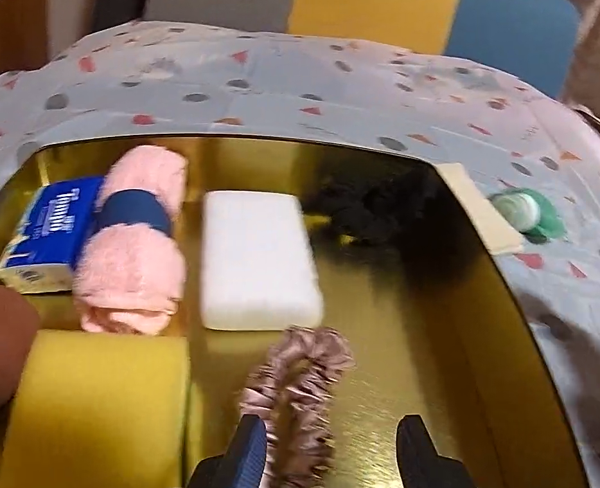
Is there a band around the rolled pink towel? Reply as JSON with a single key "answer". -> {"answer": "yes"}
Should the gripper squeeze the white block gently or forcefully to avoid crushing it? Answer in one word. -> Gently
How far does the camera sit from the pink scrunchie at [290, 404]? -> 5.9 inches.
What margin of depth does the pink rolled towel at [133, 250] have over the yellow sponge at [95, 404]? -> About 1.8 inches.
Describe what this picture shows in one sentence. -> A shiny gold tray on a patterned table cover holds soft household items, including a rolled pink towel, a white block, a yellow sponge, a blue pack, a satin scrunchie and a fuzzy black item, with gripper fingers at the bottom edge.
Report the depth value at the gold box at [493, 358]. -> Approximately 6.9 inches.
